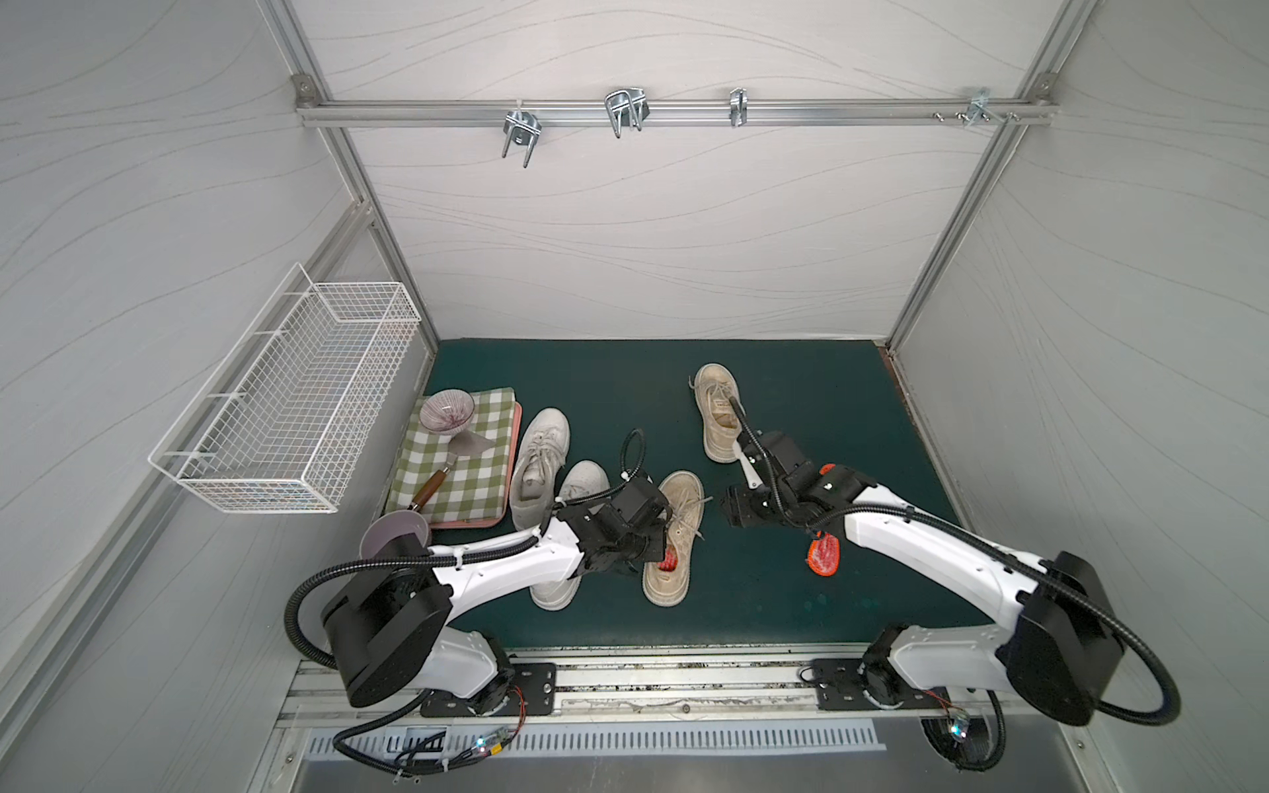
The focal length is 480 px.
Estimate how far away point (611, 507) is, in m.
0.666
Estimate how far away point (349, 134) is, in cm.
86.3
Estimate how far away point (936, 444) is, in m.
1.107
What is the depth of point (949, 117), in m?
0.805
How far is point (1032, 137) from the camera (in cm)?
84.1
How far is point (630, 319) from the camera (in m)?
1.190
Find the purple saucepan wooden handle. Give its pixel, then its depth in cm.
(380, 535), 86.8 cm
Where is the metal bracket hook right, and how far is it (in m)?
(979, 110), 0.775 m
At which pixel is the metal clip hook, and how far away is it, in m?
(738, 110), 0.794 m
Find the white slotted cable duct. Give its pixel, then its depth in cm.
(484, 742), 69.8 cm
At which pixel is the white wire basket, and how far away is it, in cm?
(281, 423), 69.1 cm
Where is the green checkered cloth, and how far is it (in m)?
(476, 486), 0.975 m
